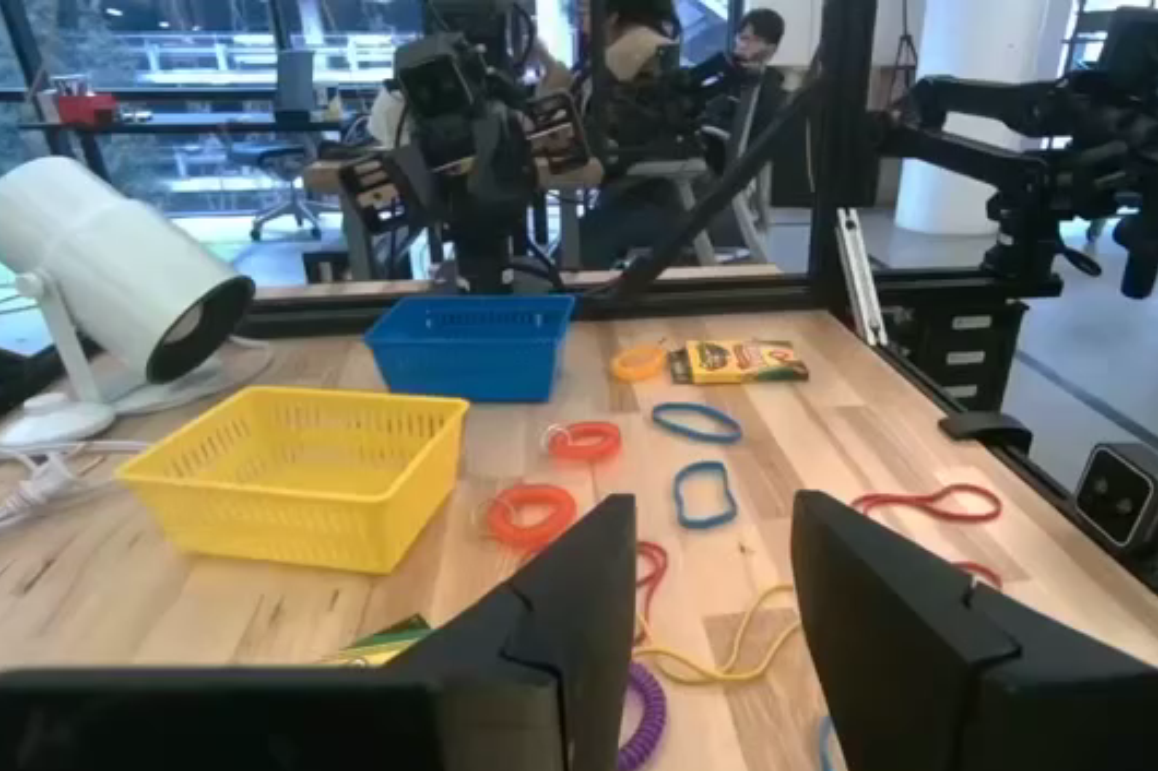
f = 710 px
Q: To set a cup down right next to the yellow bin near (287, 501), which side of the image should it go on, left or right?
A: Left.
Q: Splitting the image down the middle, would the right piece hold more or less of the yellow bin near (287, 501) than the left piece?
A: Less.
